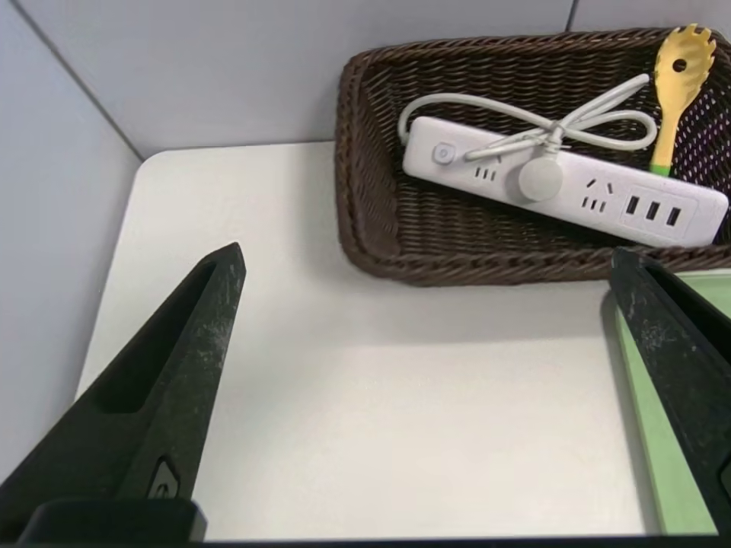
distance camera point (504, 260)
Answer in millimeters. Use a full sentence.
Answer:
From the viewpoint of this photo, point (504, 260) is 297 millimeters away.
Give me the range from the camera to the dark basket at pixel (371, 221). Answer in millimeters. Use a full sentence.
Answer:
The dark basket at pixel (371, 221) is at a depth of 353 millimeters.
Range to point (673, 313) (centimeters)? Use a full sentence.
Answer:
Point (673, 313) appears at a camera distance of 9.3 centimeters.
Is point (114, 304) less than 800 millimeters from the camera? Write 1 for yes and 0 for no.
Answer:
1
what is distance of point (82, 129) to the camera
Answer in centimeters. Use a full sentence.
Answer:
Point (82, 129) sits 43.0 centimeters from the camera.
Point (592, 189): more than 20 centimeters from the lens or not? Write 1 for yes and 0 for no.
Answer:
1
